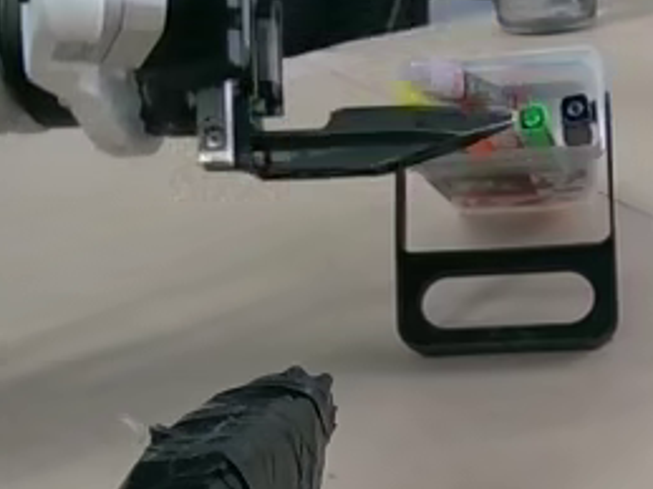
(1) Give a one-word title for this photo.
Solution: Robotics
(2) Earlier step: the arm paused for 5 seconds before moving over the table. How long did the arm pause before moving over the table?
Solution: 5 seconds
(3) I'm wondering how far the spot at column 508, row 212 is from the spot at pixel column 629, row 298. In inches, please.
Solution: 2.2
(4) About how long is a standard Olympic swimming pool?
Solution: 50 metres
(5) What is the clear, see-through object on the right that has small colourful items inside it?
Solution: a plastic container
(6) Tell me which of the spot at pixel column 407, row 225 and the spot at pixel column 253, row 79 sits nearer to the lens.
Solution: spot at pixel column 253, row 79
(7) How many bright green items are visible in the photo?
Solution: One
